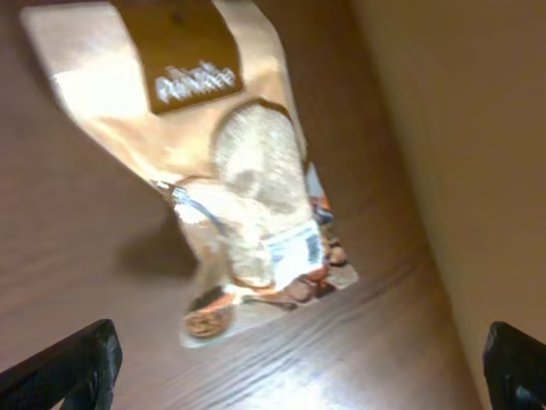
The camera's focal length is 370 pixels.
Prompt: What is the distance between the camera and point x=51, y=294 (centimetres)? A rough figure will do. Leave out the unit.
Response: 23

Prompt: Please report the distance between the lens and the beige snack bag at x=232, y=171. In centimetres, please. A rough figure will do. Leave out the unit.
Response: 25

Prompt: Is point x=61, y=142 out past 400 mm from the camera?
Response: no

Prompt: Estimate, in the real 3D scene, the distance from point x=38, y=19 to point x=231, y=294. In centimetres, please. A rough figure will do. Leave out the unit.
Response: 18

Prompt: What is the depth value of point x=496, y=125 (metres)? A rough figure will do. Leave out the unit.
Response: 0.26

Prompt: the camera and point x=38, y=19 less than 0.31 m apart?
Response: yes

